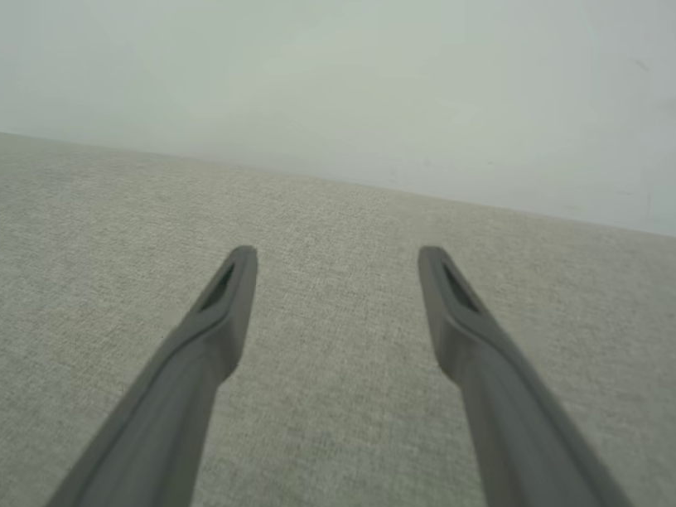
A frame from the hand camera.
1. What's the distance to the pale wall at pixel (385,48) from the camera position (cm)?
42.6
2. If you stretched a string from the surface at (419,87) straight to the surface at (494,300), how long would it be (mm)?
309
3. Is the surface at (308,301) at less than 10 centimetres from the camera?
no
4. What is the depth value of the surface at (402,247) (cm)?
24.8
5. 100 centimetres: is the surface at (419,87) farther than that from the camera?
no
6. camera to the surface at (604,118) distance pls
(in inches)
15.8
